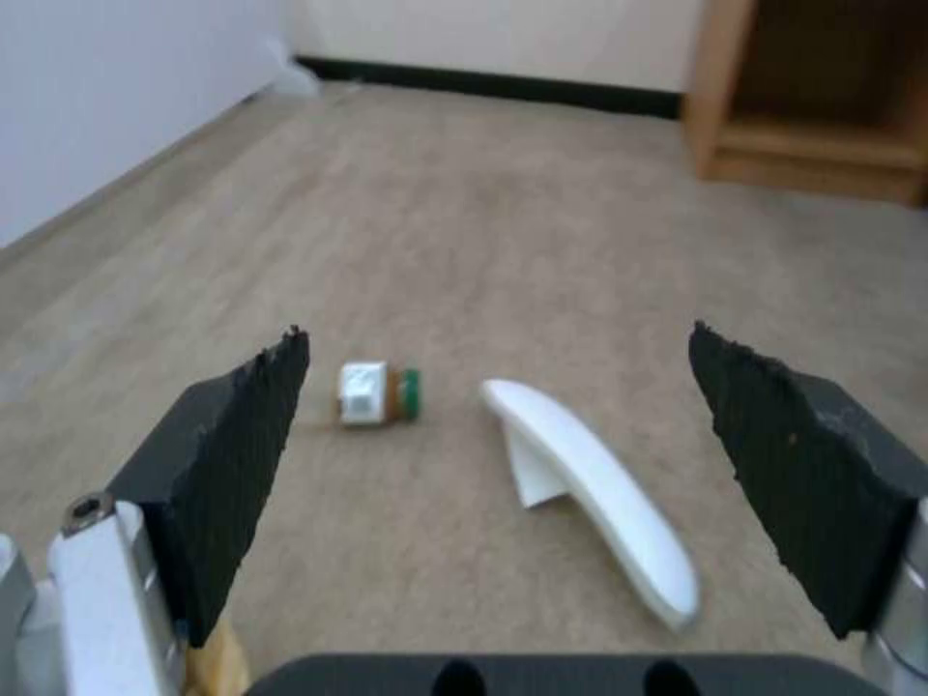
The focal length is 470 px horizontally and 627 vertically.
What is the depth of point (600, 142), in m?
1.116
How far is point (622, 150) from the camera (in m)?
1.084
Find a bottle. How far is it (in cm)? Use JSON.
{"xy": [373, 394], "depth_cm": 50.9}
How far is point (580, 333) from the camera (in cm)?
65.4
